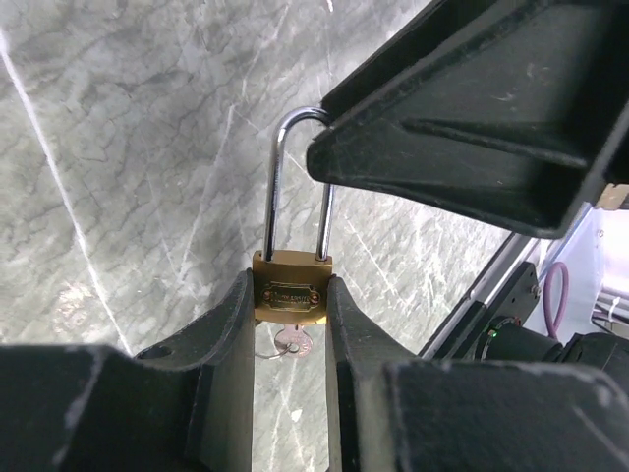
Let me know the depth of the small brass-coloured padlock at column 292, row 289. Use a full sentence.
Answer:
Seen from the camera, the small brass-coloured padlock at column 292, row 289 lies at a depth of 0.143 meters.
For my depth test, please say which of the spot at pixel column 452, row 89 and the tiny silver metal key at column 292, row 341 is the farther object. Use a full sentence.
Answer:
Of the pair the spot at pixel column 452, row 89 and the tiny silver metal key at column 292, row 341, the one farther out is the tiny silver metal key at column 292, row 341.
distance from camera to the spot at pixel column 25, row 206? Use a full sentence.
Answer:
From the viewpoint of this photo, the spot at pixel column 25, row 206 is 0.153 meters away.
0.09 meters: is the spot at pixel column 385, row 147 farther than that from the camera? Answer yes or no.
Answer:
Yes.
Give the depth of the spot at pixel column 522, row 71 relative to the camera. Use a full sentence.
Answer:
Looking through the camera, the spot at pixel column 522, row 71 is about 0.095 meters away.
how far away is the spot at pixel column 398, row 273 from the camera in this shot
Use a full sentence.
Answer:
The spot at pixel column 398, row 273 sits 0.303 meters from the camera.
